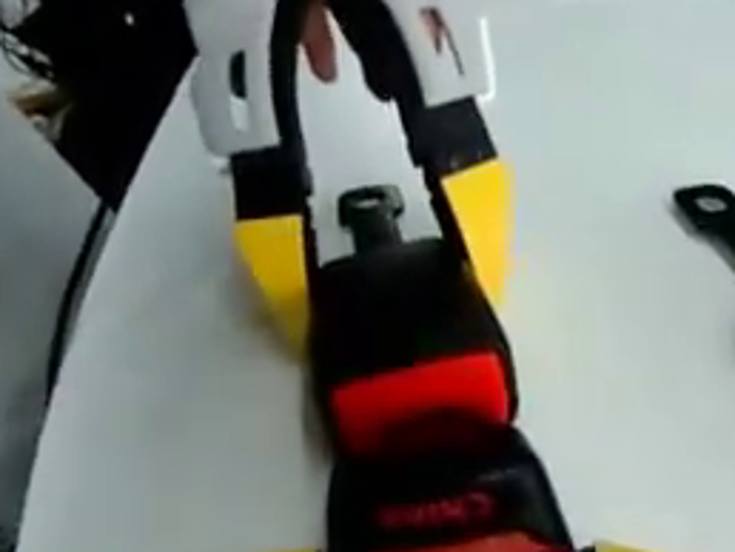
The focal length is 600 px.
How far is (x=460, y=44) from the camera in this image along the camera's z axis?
0.18m

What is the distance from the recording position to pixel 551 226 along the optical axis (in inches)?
8.98

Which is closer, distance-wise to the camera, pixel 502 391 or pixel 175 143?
pixel 502 391

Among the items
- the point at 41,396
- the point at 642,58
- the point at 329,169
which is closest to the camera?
the point at 41,396

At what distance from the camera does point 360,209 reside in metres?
0.26

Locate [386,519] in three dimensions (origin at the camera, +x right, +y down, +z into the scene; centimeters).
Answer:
(0.3, 4.8, 11.3)

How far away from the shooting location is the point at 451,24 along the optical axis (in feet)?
0.59

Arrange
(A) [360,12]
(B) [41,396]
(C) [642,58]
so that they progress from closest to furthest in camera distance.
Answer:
1. (A) [360,12]
2. (B) [41,396]
3. (C) [642,58]

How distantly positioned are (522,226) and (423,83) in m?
0.08

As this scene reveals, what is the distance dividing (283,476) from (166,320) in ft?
0.32

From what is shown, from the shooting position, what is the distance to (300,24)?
0.651 feet

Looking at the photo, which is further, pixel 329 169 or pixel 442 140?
pixel 329 169

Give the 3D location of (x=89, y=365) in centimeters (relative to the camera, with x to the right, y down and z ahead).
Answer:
(-10.8, 3.4, 21.4)

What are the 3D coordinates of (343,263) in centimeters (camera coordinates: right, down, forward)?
(-0.8, -0.4, 18.9)

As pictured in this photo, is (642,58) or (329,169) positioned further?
(642,58)

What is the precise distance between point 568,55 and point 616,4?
20.4 centimetres

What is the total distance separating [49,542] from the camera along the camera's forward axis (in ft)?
0.49

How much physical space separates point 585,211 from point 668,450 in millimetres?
119

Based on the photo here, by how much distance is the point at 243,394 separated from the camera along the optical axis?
0.612 feet

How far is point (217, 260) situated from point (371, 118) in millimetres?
148

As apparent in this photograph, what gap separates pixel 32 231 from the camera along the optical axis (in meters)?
0.27

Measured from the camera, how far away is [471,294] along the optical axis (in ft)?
0.54

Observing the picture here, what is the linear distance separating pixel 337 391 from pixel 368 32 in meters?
0.12
